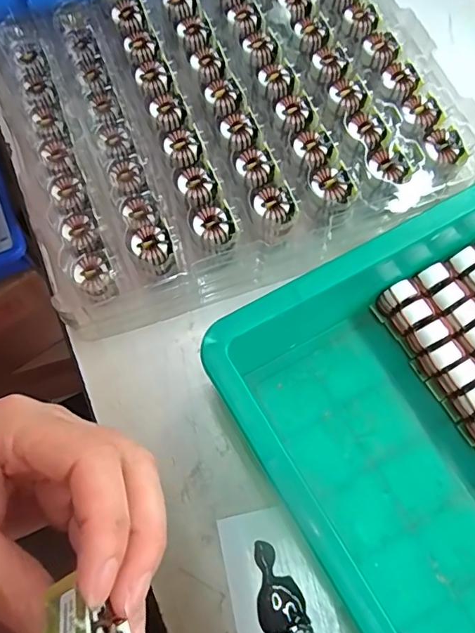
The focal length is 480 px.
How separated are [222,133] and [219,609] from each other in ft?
0.96

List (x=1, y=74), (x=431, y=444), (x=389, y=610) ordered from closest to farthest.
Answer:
(x=389, y=610) → (x=431, y=444) → (x=1, y=74)

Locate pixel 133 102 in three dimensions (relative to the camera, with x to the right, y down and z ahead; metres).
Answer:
(-0.075, -0.153, 0.341)

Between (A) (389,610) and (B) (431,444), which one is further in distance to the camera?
(B) (431,444)

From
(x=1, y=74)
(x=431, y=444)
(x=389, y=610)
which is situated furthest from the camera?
(x=1, y=74)

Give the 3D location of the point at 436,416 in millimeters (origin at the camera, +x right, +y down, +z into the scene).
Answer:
(123, 62, 301)

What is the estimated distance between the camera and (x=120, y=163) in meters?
0.34

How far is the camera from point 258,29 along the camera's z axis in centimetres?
35.9

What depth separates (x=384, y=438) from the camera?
11.81 inches

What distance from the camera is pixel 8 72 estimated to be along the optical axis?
13.76 inches

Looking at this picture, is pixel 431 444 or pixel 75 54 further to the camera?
pixel 75 54

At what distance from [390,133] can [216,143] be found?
11.8 cm

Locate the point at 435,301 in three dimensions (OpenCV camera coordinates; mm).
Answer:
(124, -9, 303)

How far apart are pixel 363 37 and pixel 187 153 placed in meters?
0.17

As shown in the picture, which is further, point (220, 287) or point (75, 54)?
point (75, 54)

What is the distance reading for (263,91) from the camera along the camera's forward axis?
0.34 metres

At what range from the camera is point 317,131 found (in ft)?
1.07

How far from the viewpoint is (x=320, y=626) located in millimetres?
269

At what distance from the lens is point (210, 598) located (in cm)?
27.4

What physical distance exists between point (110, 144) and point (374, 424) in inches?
10.26

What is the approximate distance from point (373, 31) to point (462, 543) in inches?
13.94

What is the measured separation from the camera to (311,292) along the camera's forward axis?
250mm

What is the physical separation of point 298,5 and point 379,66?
0.271 feet
